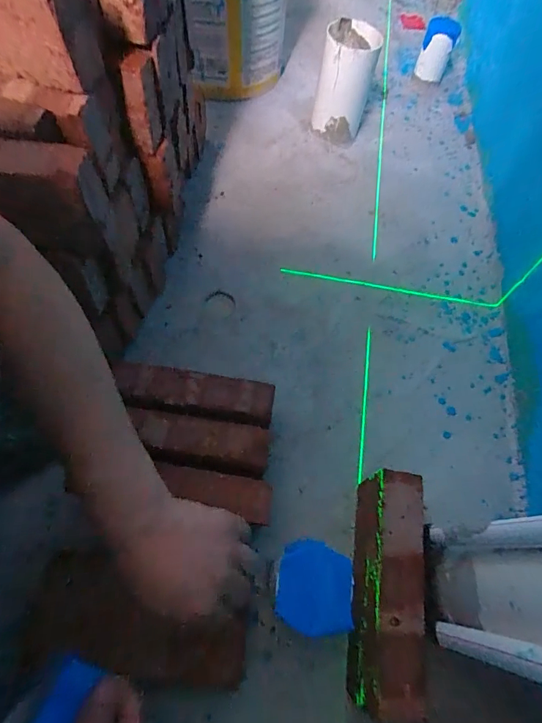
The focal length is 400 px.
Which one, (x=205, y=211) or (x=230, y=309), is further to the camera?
(x=205, y=211)

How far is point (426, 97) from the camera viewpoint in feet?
3.179

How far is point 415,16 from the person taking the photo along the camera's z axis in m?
1.225

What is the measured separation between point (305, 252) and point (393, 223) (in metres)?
0.206

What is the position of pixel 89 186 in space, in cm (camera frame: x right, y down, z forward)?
(-16.7, -16.3, 36.5)

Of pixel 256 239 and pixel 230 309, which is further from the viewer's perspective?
pixel 256 239

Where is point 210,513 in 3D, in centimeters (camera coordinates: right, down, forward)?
(-5.1, 12.8, 35.0)

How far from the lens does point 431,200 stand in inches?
31.70

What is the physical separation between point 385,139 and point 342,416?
0.690 meters

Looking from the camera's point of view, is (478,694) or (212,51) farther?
(212,51)

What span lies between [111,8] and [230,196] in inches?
15.62

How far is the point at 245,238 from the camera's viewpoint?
29.50 inches

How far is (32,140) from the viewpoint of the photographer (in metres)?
0.353

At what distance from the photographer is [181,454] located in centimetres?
45.9

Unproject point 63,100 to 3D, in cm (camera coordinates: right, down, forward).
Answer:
(-21.1, -26.8, 39.9)

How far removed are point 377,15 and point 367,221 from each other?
36.62 inches

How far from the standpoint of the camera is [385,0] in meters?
1.196

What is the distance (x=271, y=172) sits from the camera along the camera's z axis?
83.3 centimetres

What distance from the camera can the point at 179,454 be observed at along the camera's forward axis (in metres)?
0.460

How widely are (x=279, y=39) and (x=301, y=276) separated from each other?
0.612 meters

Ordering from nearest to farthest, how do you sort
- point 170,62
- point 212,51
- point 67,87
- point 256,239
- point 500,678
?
point 67,87
point 500,678
point 170,62
point 256,239
point 212,51

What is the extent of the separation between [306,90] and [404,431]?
2.872 ft

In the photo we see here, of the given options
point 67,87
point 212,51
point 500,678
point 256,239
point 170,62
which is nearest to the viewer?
point 67,87
